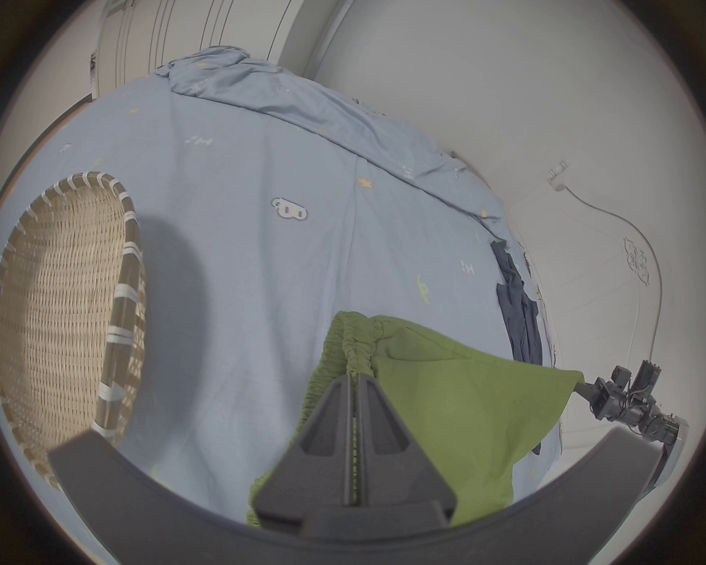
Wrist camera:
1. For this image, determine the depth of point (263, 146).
About 0.276 meters.
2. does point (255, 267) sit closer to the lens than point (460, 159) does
Yes.
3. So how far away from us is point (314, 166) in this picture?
About 0.311 meters.
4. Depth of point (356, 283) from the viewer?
About 0.245 meters.
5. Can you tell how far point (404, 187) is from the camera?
About 0.437 meters.
